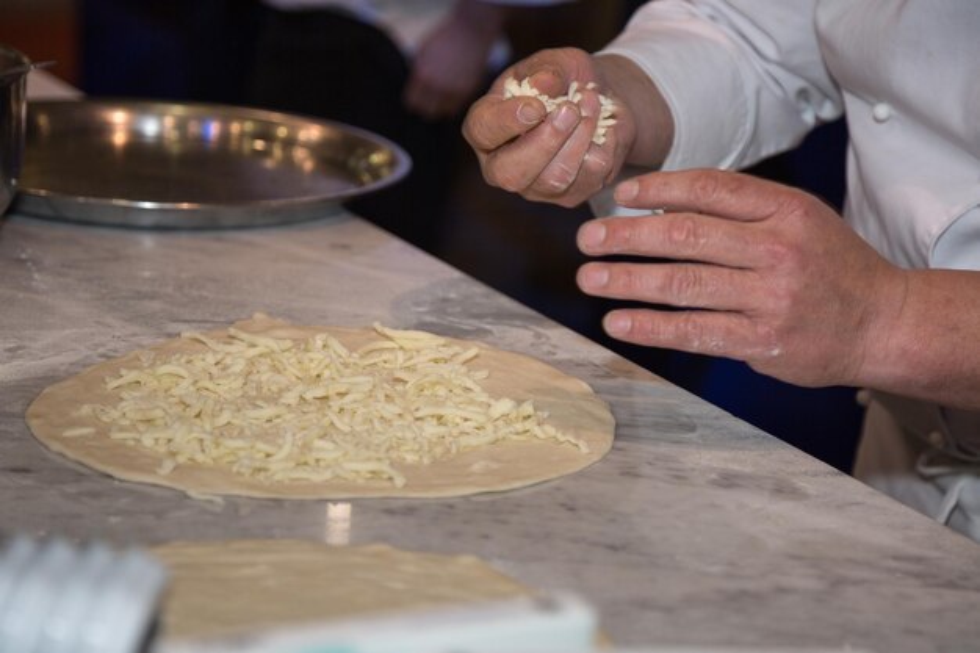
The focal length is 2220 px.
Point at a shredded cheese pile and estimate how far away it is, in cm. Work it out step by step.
Position in the image: (313, 404)
Edges: (83, 409), (586, 447)
Apparent size = √((586 − 83)² + (447 − 409)²) = 504 px
Real size ≈ 29.5 cm
Distance from the camera = focal length × real size / apparent size = 2220 × 29.5 / 504 = 129.9 cm
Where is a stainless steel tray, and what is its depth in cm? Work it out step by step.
Position in the image: (193, 163)
Edges: (24, 163), (409, 166)
Apparent size = √((409 − 24)² + (166 − 163)²) = 385 px
Real size ≈ 30.9 cm
Distance from the camera = focal length × real size / apparent size = 2220 × 30.9 / 385 = 178.2 cm
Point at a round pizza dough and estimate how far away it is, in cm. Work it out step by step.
Position in the image: (421, 479)
Edges: (32, 428), (609, 432)
Apparent size = √((609 − 32)² + (432 − 428)²) = 577 px
Real size ≈ 33.0 cm
Distance from the camera = focal length × real size / apparent size = 2220 × 33.0 / 577 = 127.0 cm
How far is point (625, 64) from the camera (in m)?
1.60
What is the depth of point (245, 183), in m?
1.74
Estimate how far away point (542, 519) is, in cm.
119.6
